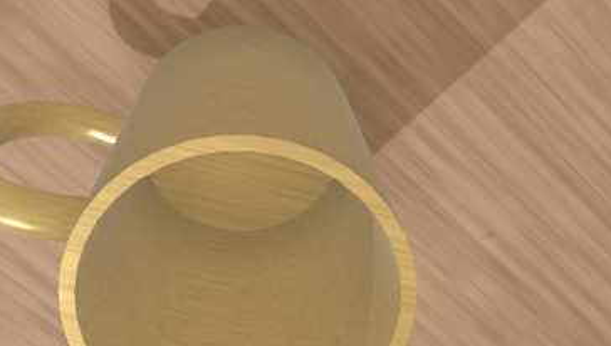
Between the spot at <316, 88> and the spot at <428, 5>, the greater distance from the camera belongs to the spot at <428, 5>.
The depth of the mug at <215, 242> is 24.1 centimeters.
From the viewpoint of this photo, the spot at <590, 283> is 27.2 centimeters away.
The depth of the spot at <450, 172> is 25.3 centimeters.
The depth of the spot at <606, 241> is 26.6 centimeters.
The distance of the mug at <215, 242> from the spot at <450, 172> is about 7.9 centimeters.
Measured in 3D, the distance from the spot at <590, 283> to the spot at <428, 5> is 11.3 centimeters.
The distance of the spot at <316, 88> from the spot at <606, 241> is about 13.3 centimeters.
